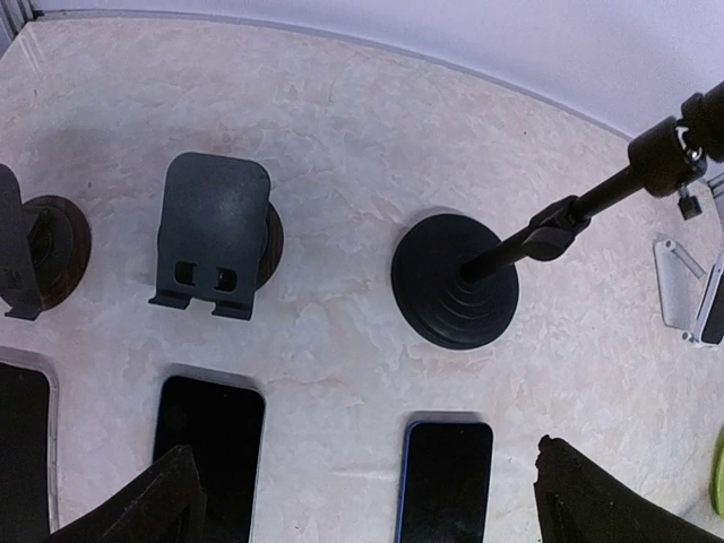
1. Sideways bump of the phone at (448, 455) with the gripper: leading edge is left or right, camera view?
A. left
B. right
B
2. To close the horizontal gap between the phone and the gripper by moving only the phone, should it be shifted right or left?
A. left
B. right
A
